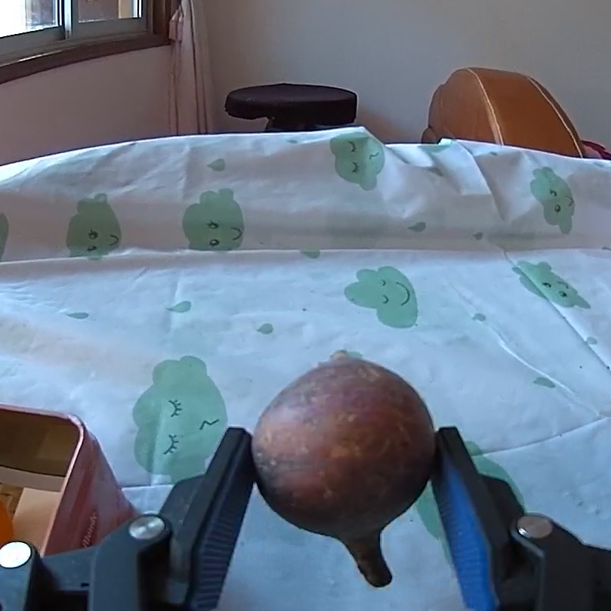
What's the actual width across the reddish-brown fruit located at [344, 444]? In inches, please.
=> 1.6in
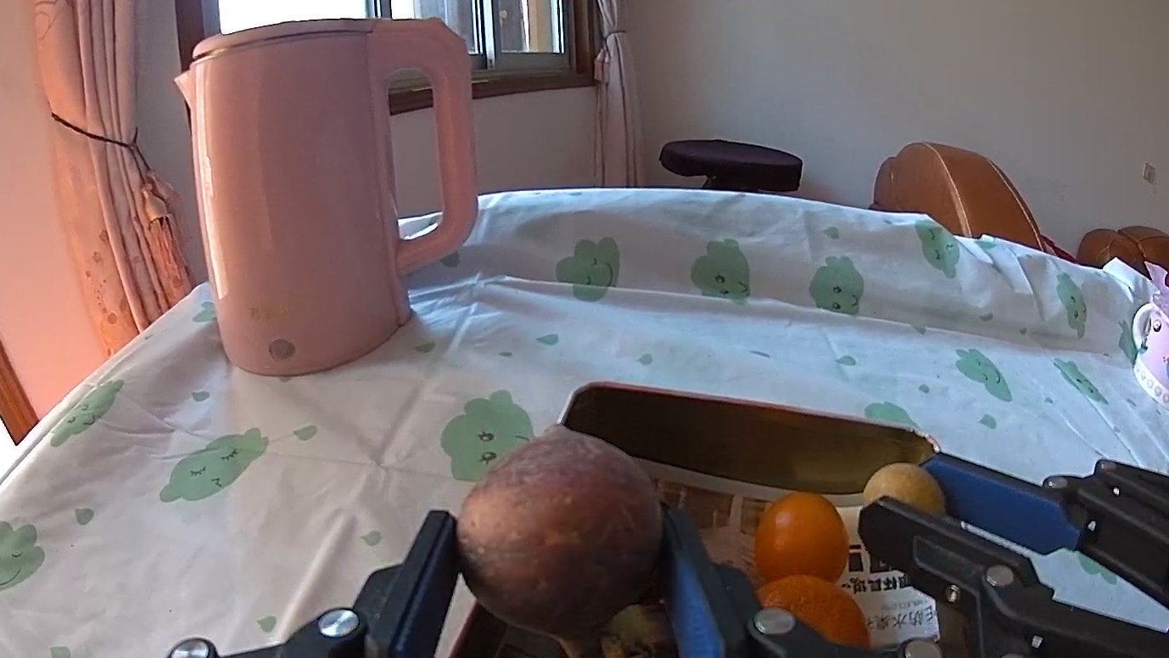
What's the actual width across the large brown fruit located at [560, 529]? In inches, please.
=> 1.7in
